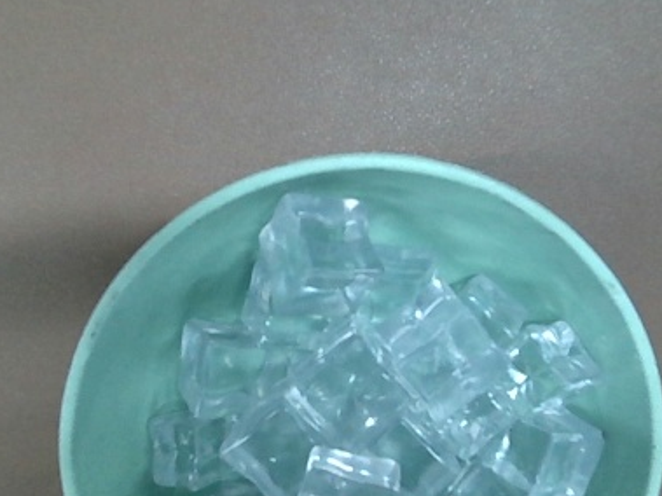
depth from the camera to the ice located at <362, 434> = 16.3 cm
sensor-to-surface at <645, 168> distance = 19.1 cm
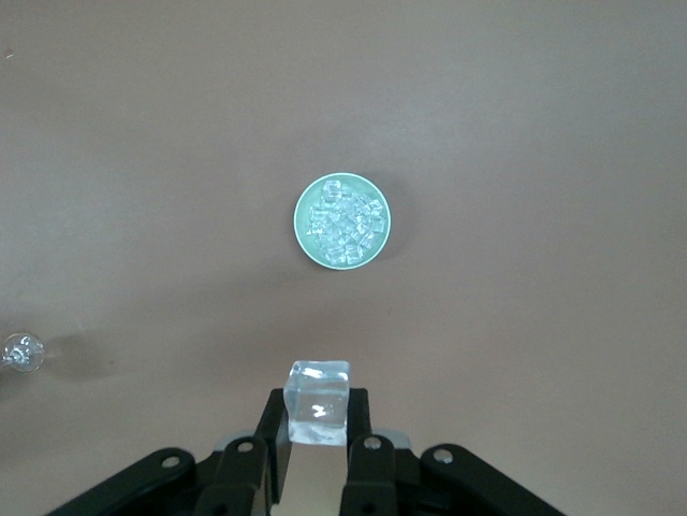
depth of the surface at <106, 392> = 68.7 cm
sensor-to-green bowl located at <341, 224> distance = 59.4 cm
